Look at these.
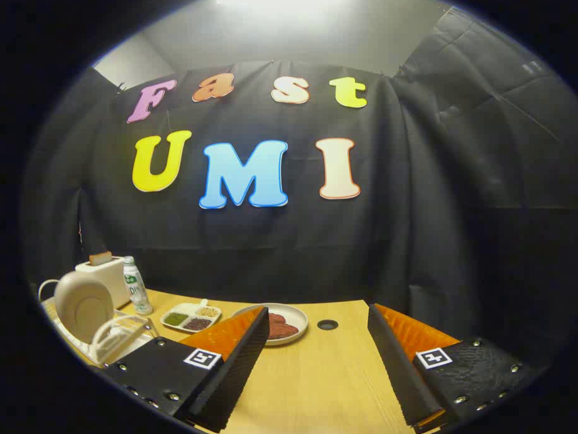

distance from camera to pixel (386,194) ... 76 cm.
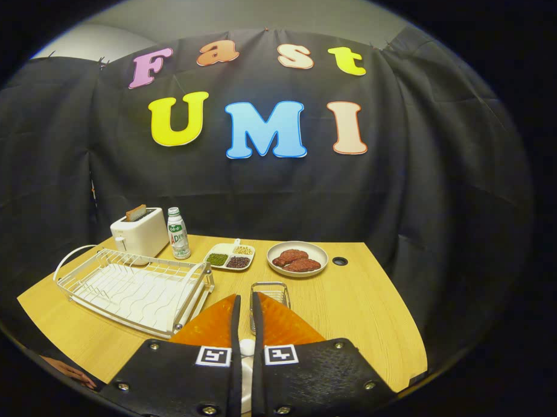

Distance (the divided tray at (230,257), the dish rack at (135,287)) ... 32 cm.
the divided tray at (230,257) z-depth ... 60 cm.
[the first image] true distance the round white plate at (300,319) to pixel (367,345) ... 19 cm.
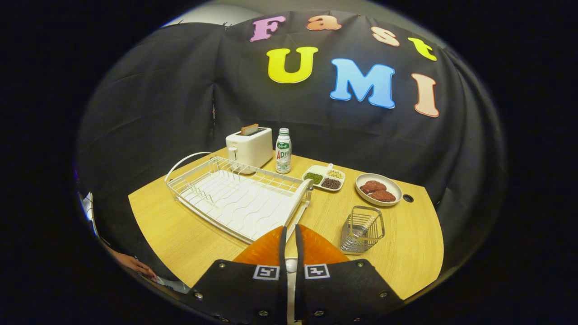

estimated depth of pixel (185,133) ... 75 cm.
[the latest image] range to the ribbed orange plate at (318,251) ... 9 cm.
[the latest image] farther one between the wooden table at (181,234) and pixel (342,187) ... Pixel (342,187).
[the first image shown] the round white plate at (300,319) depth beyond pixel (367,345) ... 12 cm.
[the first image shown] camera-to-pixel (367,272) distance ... 75 cm.
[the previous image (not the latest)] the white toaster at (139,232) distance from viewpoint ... 48 cm.
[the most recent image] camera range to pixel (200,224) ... 30 cm.
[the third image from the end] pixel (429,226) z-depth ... 64 cm.
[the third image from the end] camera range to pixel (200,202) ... 74 cm.
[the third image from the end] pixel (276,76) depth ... 79 cm.
